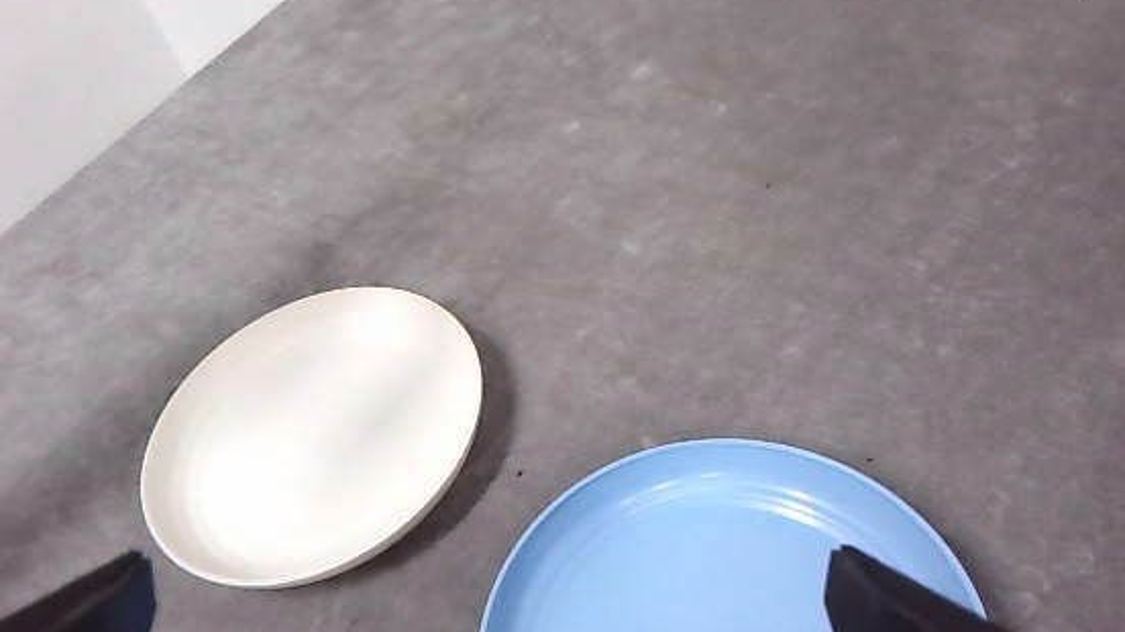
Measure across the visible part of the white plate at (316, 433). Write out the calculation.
True size ~ 19.6 cm
Edges: (159, 541), (467, 335)
Size in the image = sqrt((467 - 159)**2 + (541 - 335)**2) = 371 px
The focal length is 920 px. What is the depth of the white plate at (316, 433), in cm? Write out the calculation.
Distance from the camera = focal length * true size / size in the image = 920 * 19.6 / 371 = 48.6 cm
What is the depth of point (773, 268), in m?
0.515
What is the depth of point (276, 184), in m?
0.710
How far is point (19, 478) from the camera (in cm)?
58.1
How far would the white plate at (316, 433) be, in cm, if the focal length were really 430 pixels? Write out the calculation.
Distance from the camera = focal length * true size / size in the image = 430 * 19.6 / 371 = 22.7 cm
